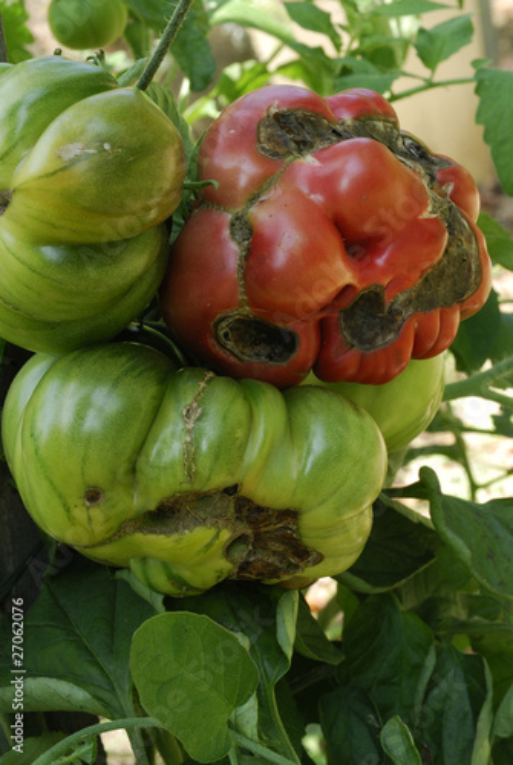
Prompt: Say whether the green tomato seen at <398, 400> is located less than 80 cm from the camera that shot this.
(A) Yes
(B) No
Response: (A) Yes

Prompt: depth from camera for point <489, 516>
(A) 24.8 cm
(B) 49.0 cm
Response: (B) 49.0 cm

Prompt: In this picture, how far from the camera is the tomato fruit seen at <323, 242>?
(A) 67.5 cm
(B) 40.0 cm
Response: (B) 40.0 cm

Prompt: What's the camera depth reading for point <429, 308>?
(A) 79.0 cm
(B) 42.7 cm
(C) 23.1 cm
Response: (B) 42.7 cm

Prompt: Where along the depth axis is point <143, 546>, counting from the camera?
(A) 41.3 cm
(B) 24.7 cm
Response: (A) 41.3 cm

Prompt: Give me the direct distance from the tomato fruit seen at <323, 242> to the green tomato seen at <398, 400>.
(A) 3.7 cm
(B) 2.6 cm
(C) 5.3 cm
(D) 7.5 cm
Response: (D) 7.5 cm

